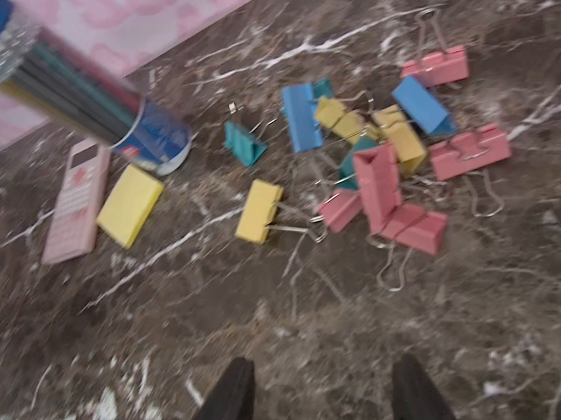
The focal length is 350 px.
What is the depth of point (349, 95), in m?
0.335
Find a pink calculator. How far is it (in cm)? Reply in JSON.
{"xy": [70, 241], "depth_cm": 42.6}
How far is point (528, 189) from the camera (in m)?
0.237
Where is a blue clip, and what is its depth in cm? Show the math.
Pixel: (412, 96)
Endpoints: (401, 83), (446, 133)
Apparent size = sqrt((446 - 401)^2 + (133 - 83)^2) = 67 px
Actual size ≈ 5.4 cm
Depth = focal length * actual size / apparent size = 350 * 5.4 / 67 = 28.2 cm
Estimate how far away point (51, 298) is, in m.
0.429
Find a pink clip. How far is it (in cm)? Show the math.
Pixel: (478, 148)
Endpoints: (463, 133), (476, 169)
Apparent size = sqrt((476 - 463)^2 + (169 - 133)^2) = 38 px
Actual size ≈ 2.7 cm
Depth = focal length * actual size / apparent size = 350 * 2.7 / 38 = 24.9 cm
